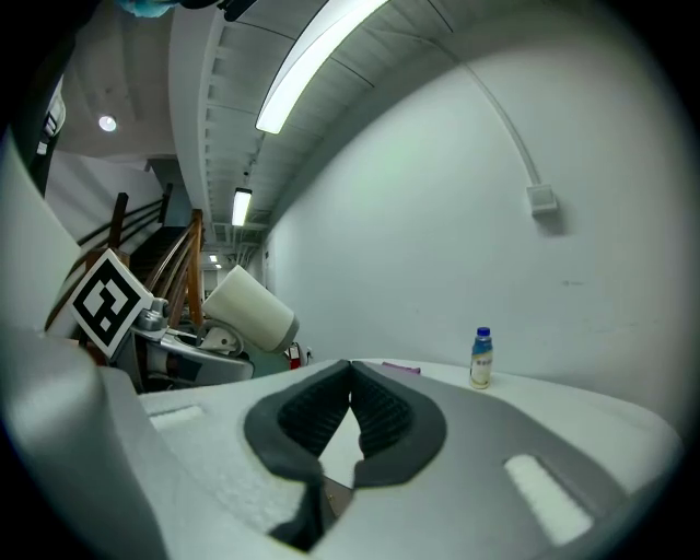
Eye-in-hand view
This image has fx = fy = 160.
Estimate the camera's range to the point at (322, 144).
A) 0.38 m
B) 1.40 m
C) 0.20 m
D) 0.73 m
B
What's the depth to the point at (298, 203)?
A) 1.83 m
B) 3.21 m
A
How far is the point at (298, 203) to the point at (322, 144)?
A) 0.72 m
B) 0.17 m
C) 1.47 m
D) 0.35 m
A
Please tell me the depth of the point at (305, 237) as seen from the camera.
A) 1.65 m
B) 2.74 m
A
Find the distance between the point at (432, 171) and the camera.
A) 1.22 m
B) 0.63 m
B
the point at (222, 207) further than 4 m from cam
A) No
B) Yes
A
